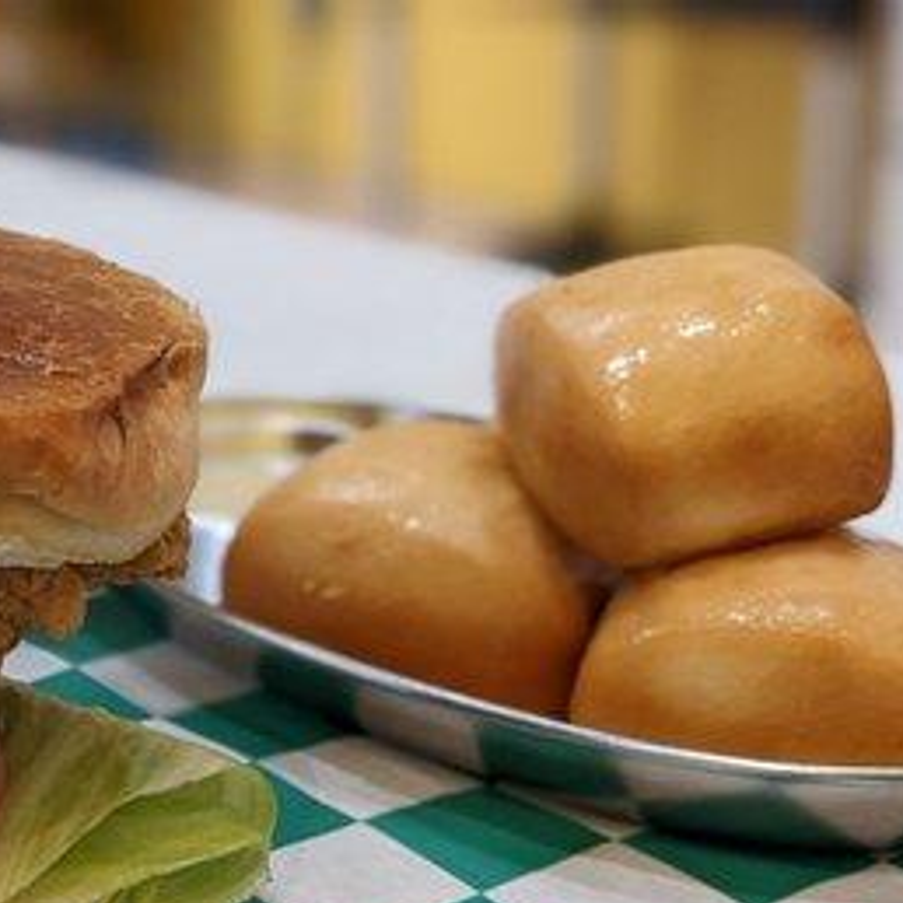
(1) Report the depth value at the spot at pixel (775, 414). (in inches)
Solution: Approximately 18.9 inches
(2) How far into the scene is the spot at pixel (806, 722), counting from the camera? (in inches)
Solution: Approximately 18.7 inches
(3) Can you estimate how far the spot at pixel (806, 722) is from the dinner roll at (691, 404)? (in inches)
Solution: Approximately 1.9 inches
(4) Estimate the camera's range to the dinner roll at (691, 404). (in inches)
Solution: Approximately 19.0 inches
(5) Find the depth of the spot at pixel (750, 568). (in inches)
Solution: Approximately 19.0 inches
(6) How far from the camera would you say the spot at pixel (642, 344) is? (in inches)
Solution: Approximately 19.3 inches
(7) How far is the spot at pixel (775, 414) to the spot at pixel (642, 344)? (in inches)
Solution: Approximately 0.9 inches
